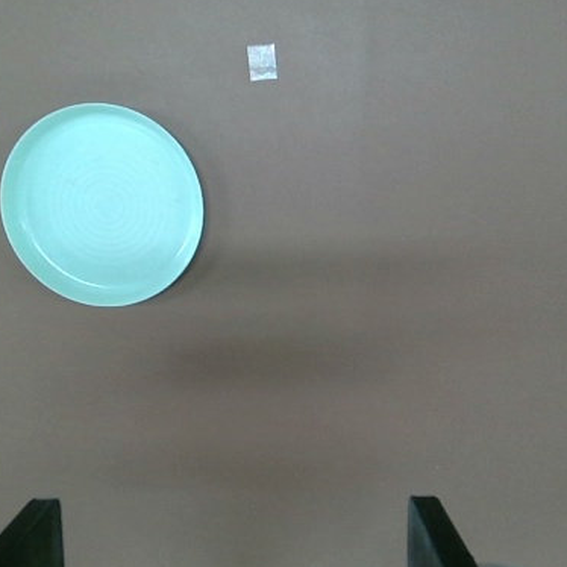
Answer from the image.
Prompt: How far across, left or right, is the pale tag at (264, 62) from the jaws? In millimetres, please. Roughly is fine.
Response: Right 2mm.

Prompt: How far is the pale tag at (264, 62) beyond where the jaws currently end, along the gripper axis? In millimetres, please. Roughly is fine.
Response: About 372mm.

